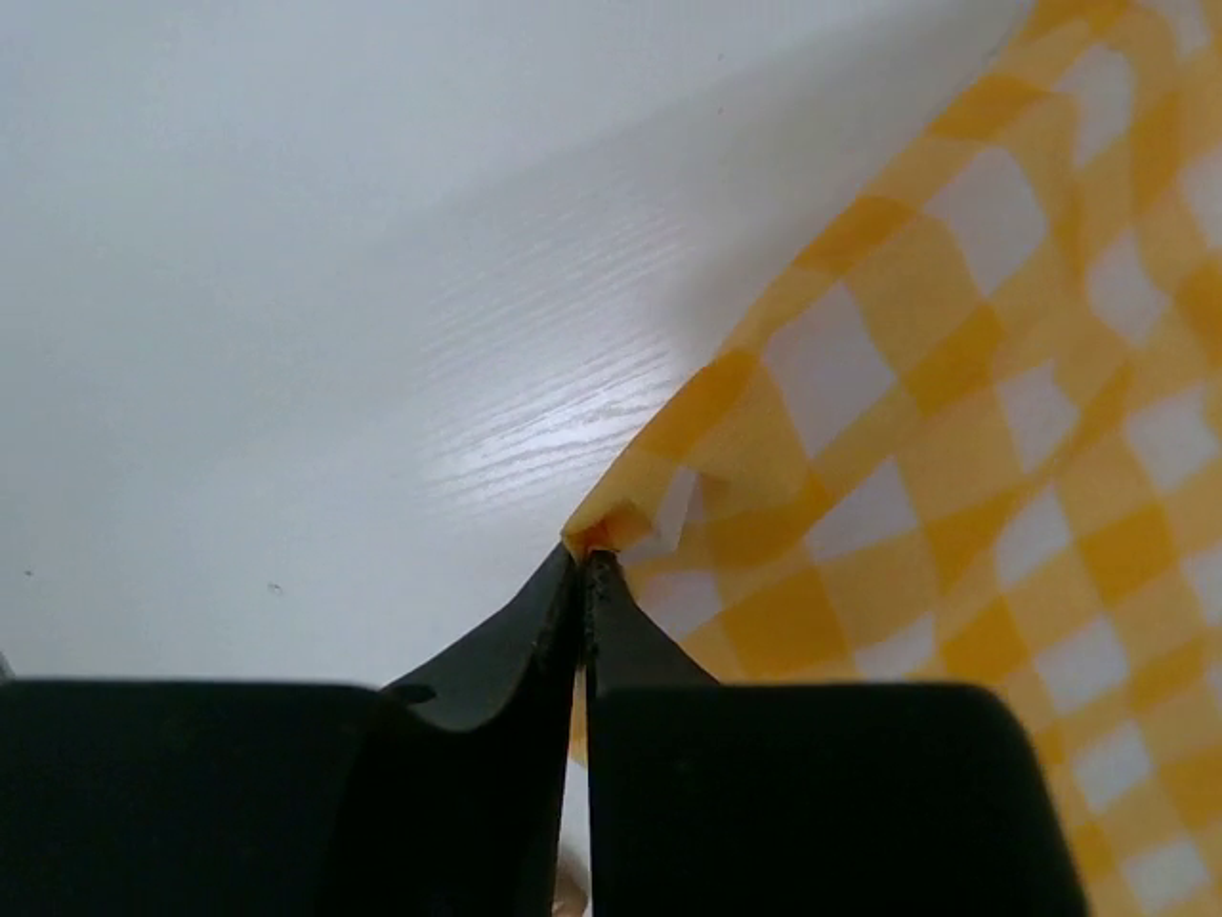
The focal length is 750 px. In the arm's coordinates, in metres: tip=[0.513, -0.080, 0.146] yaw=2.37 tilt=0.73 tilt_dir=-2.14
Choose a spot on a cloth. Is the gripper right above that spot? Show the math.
Cloth: pixel (940, 467)
Where the gripper would land: (656, 455)
Error right in the picture: about 0.089 m
Error up in the picture: about 0.004 m
Picture right, in the arm's axes = (cos(yaw), sin(yaw)) = (cos(2.37), sin(2.37)) = (-0.717, 0.697)
Picture up, in the arm's axes = (-sin(yaw), cos(yaw)) = (-0.697, -0.717)
Move = error right * picture right + error up * picture up = 0.089 * (-0.717, 0.697) + 0.004 * (-0.697, -0.717) = (-0.067, 0.059) m
Target = tip + move = (0.513, -0.080) + (-0.067, 0.059) = (0.446, -0.021) m
Length of the move = sqrt((-0.067)^2 + 0.059^2) = 0.089 m
Lined up (within 0.02 m)? 0.089 >= 0.02, so no
